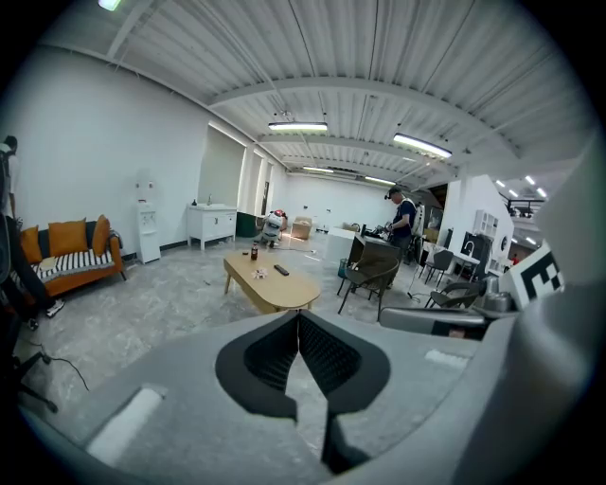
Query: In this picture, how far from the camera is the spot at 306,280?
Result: 1.14 m
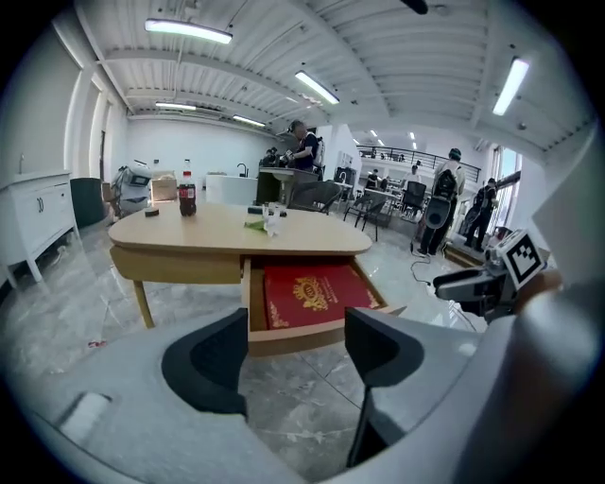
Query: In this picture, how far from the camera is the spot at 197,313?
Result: 0.56 m
